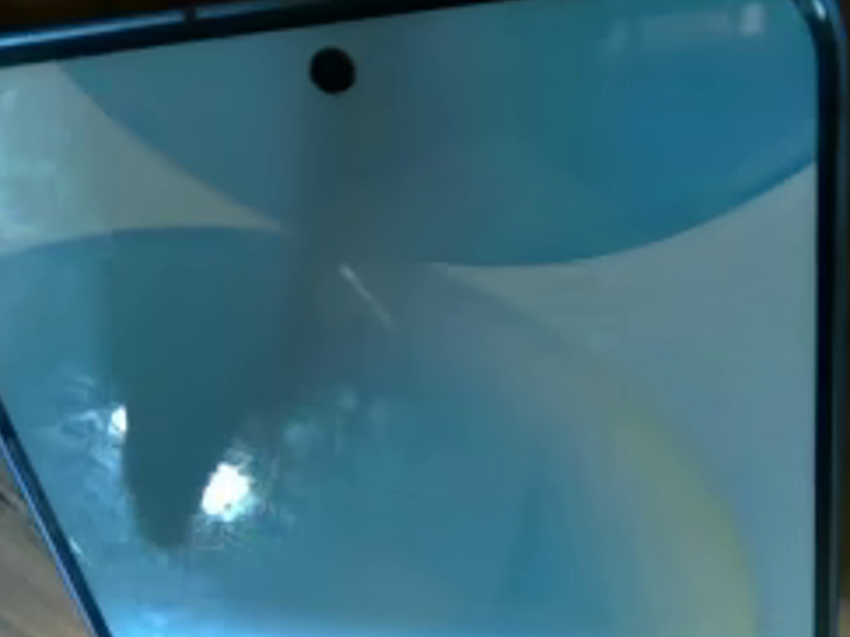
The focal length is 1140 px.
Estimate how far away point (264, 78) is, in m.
0.08
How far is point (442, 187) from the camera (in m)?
0.09
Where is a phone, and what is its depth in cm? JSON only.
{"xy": [376, 250], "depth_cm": 9.2}
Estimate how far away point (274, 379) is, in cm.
9.8
